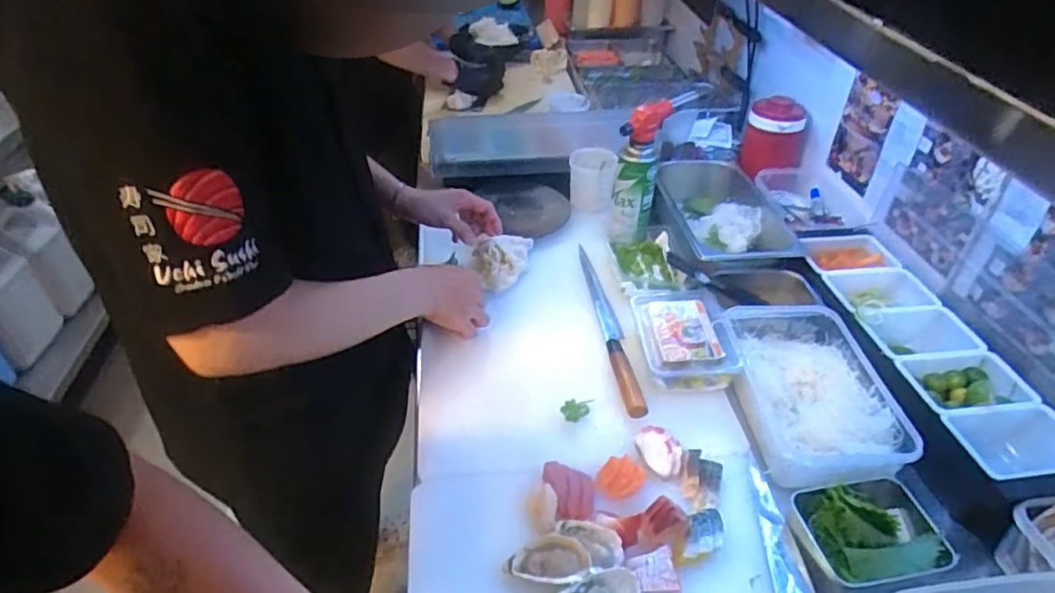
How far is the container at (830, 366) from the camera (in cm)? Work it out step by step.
Edge pixels: (725, 311), (921, 456)
True span ≈ 30.7 cm
Span in the image = sqrt((921 - 725)^2 + (456 - 311)^2) = 244 px
Focal length ≈ 620 px
Depth = focal length * true span / span in the image = 620 * 30.7 / 244 = 78.0 cm
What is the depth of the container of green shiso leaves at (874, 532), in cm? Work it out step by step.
Edge pixels: (796, 534), (943, 534)
True span ≈ 15.2 cm
Span in the image = 943 - 796 = 147 px
Depth = focal length * true span / span in the image = 620 * 15.2 / 147 = 64.1 cm
